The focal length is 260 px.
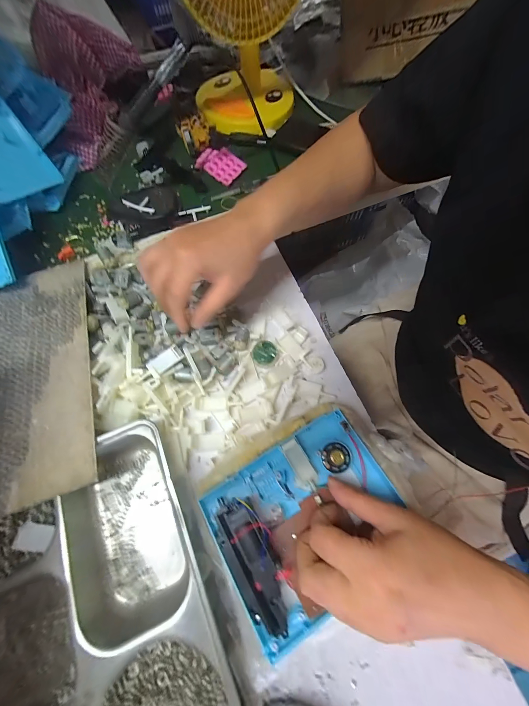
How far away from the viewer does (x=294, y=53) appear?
576 mm

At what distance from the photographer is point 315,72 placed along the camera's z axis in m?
0.64

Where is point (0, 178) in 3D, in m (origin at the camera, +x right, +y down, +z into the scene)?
(-0.376, -0.248, 0.366)

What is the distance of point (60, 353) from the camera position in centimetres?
30.1

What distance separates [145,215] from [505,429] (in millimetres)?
521

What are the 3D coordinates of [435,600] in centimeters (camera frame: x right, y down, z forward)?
(10.6, 15.4, 16.0)

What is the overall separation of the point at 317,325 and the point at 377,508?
214mm

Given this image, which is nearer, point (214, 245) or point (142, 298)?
point (214, 245)

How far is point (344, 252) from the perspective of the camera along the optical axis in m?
0.78

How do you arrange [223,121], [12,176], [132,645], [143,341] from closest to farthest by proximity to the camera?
[132,645], [143,341], [12,176], [223,121]

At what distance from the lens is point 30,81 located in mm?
400

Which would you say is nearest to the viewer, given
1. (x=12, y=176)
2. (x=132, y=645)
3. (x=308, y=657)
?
(x=132, y=645)

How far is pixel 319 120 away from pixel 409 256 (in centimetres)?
35.8

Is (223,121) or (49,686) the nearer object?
(49,686)

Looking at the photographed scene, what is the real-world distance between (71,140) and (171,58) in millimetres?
286

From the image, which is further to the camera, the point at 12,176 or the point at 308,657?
the point at 12,176

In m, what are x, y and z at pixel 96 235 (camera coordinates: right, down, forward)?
(-0.270, -0.188, 0.412)

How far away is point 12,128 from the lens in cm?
36.7

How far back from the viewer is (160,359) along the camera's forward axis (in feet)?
0.97

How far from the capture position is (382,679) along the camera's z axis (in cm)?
22.6

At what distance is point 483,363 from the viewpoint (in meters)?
0.18

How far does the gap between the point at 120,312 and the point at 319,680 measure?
1.399 ft
